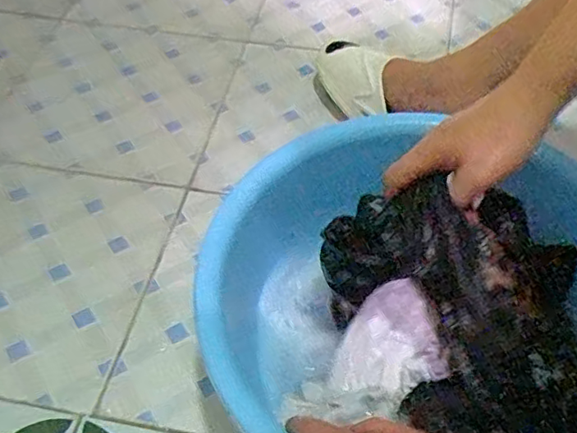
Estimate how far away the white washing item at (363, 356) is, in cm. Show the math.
Edges: (398, 279), (286, 421)
Real span ~ 15.7 cm
Span in pixels = sqrt((398 - 286)**2 + (421 - 279)**2) = 181 px
Focal length ~ 560 px
Depth = focal length * real span / span in pixels = 560 * 15.7 / 181 = 48.6 cm
